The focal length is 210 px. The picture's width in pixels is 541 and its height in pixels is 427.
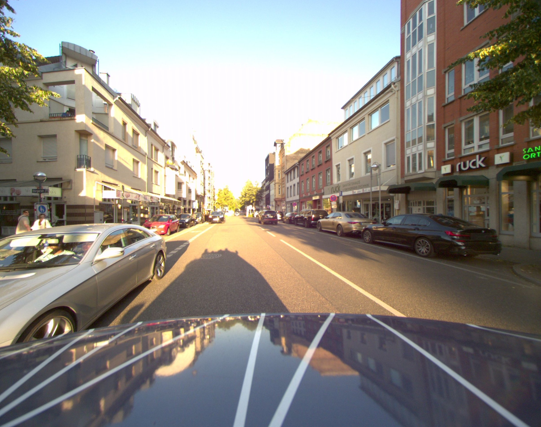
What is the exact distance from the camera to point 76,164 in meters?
12.5

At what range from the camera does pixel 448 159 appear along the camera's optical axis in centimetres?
1066

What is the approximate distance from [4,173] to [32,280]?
704 inches

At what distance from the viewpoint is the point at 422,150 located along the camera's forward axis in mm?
11548

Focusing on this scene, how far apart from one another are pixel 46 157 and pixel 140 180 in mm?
7150

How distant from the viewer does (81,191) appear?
12.3m

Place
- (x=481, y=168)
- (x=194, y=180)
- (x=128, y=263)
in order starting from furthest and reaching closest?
(x=194, y=180) → (x=481, y=168) → (x=128, y=263)

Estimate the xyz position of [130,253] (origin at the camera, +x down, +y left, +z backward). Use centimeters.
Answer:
(73, 254, -365)

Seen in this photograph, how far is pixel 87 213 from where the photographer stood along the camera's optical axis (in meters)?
12.5

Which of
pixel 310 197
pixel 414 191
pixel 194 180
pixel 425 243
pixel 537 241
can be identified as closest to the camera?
pixel 425 243

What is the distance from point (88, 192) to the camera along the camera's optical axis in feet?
41.4

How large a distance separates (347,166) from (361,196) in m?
4.22

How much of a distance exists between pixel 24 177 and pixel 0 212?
330 cm

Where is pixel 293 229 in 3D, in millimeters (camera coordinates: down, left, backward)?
(1374, -1963, -17862)

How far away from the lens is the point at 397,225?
846 centimetres

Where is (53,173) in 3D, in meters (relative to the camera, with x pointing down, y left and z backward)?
(-2.49, 13.67, -12.41)

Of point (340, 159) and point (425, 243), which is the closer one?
point (425, 243)

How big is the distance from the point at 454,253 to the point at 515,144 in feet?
19.4

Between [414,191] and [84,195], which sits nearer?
[414,191]

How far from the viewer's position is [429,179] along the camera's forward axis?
11284 millimetres

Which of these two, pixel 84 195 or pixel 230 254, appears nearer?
pixel 230 254

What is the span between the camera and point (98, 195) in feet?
44.5

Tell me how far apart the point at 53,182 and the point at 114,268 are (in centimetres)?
1517
